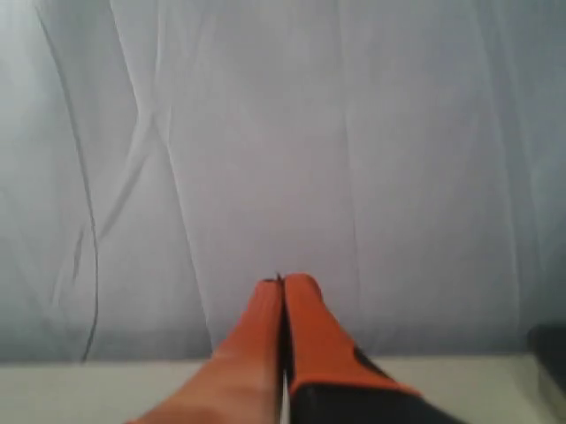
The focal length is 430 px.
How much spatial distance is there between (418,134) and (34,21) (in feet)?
1.643

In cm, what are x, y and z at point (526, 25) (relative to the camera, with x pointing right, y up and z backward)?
(26.8, 18.5, -48.1)

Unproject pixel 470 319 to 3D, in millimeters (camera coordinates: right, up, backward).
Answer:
(268, -179, -626)

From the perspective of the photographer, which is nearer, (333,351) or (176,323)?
(333,351)

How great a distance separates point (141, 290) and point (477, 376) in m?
0.489

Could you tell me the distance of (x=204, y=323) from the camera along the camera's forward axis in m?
0.687

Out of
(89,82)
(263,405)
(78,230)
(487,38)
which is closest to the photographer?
(263,405)

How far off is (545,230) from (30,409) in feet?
2.369

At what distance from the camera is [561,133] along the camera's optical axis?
1.698ft

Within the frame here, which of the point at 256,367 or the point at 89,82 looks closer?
the point at 256,367

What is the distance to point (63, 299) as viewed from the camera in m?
0.705

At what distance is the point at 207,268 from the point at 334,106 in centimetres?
30.2

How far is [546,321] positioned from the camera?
0.613m

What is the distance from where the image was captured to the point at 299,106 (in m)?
0.544

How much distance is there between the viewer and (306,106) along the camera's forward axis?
21.36 inches

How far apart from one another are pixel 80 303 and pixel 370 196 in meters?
0.488

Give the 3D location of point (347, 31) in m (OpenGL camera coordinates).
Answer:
(0.076, 0.188, -0.506)

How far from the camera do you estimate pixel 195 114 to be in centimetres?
56.6

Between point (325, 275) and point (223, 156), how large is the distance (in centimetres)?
22.3

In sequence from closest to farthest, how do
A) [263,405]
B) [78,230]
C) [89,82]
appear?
[263,405] → [89,82] → [78,230]

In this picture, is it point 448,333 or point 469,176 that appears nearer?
point 469,176

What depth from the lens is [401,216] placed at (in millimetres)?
580

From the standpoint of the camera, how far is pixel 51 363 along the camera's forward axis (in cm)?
72.6
